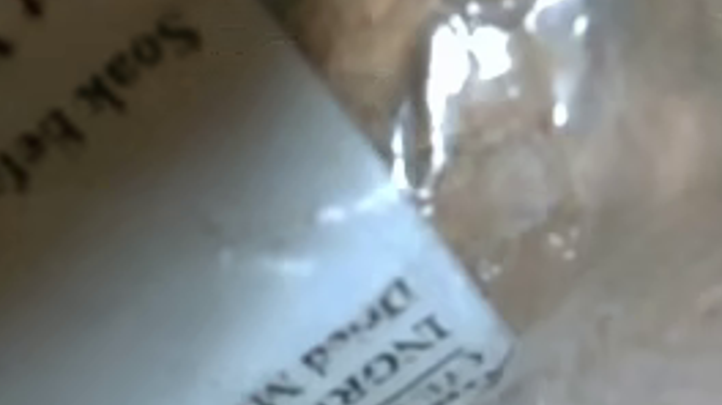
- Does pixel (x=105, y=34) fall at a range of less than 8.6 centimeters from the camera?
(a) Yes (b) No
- a
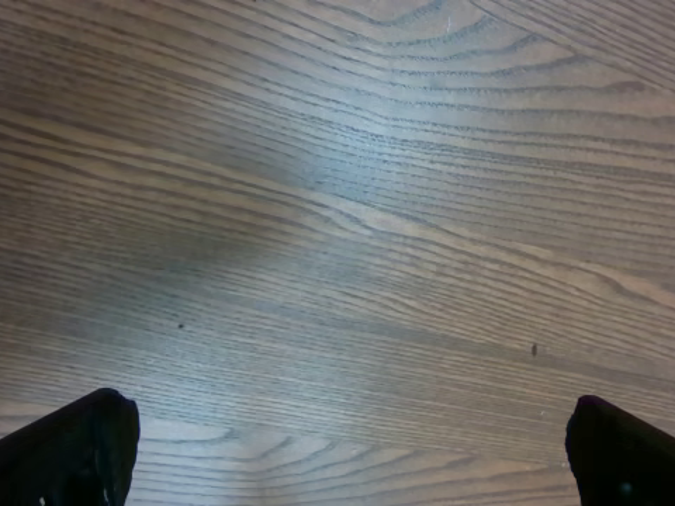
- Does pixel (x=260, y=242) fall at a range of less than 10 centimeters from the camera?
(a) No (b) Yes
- a
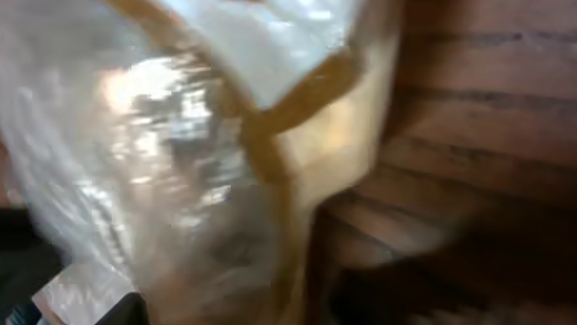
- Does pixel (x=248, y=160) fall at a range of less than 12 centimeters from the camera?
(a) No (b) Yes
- b
